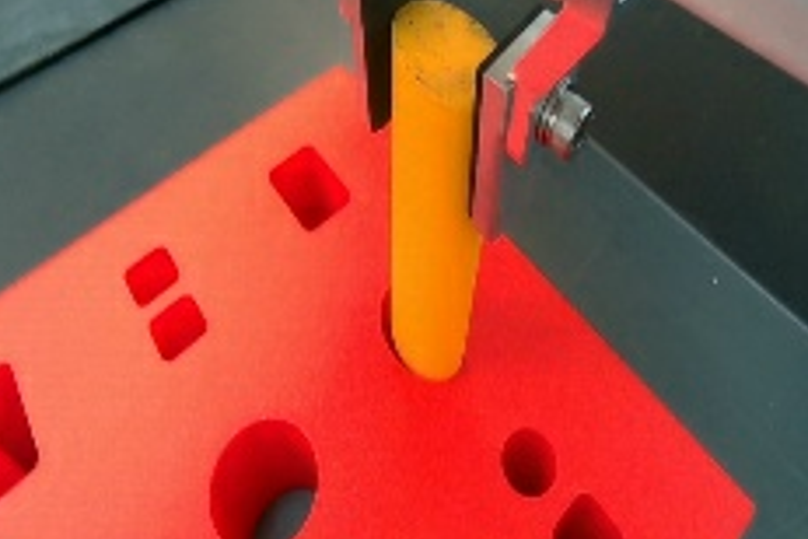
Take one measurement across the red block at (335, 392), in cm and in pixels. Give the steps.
Physical span ≈ 22.4 cm
Opposite edges: (19, 392), (645, 392)
Span in the image = 645 − 19 = 626 px
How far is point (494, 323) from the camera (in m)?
0.206
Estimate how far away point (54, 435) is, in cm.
18.8
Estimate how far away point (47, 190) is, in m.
0.310
